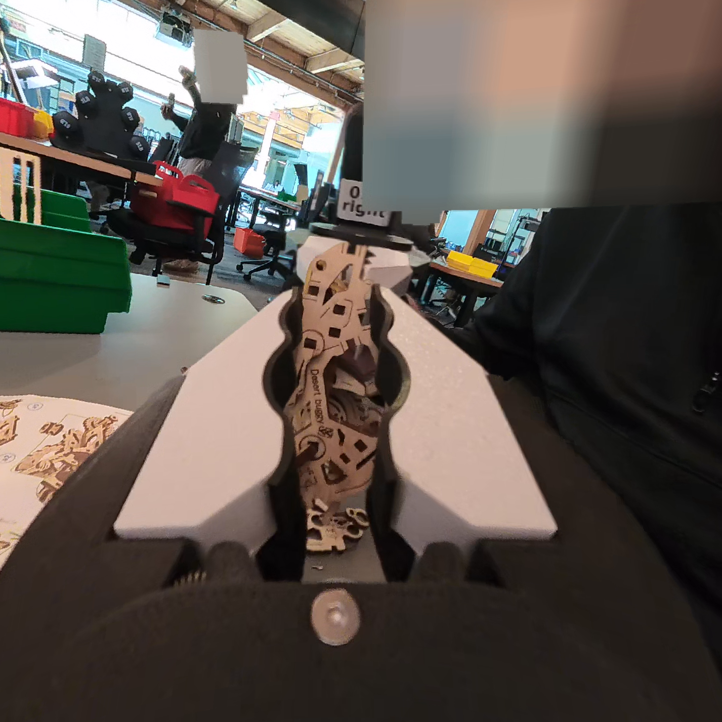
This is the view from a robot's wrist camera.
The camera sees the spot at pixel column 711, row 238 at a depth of 247 mm.
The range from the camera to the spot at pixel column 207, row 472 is 71 mm.
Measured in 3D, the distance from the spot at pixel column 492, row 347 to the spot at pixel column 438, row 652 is 417 mm.
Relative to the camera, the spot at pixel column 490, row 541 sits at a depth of 65 mm.
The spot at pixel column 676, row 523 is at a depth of 232 mm.
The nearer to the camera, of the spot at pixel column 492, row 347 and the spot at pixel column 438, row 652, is the spot at pixel column 438, row 652.
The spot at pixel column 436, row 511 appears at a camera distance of 68 mm.
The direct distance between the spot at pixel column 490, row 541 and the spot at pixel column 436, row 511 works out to 9 mm.
